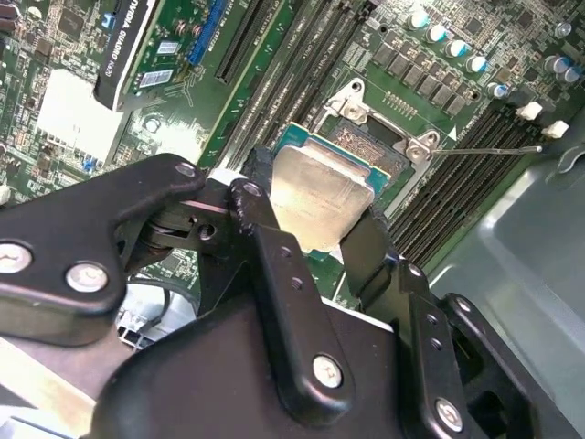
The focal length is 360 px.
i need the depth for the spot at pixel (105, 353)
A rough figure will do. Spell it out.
Six centimetres.
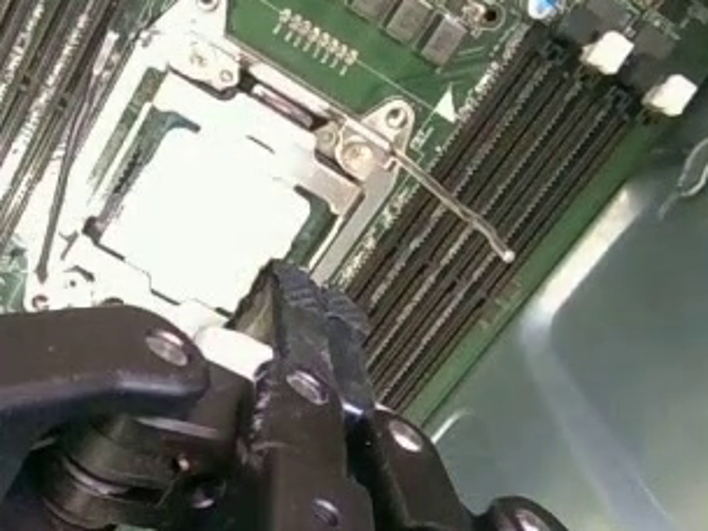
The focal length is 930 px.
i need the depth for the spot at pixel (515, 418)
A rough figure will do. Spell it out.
Twenty-five centimetres.
